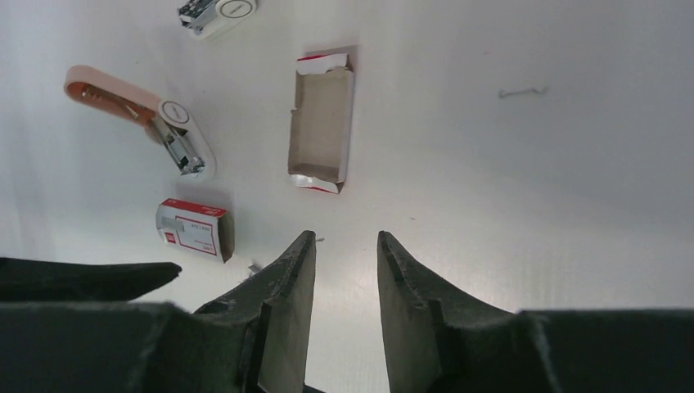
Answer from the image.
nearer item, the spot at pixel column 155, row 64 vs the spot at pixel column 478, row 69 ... the spot at pixel column 478, row 69
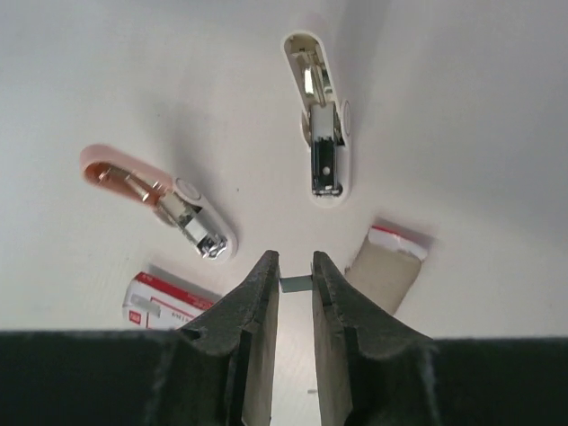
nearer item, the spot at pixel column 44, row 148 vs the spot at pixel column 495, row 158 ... the spot at pixel column 495, row 158
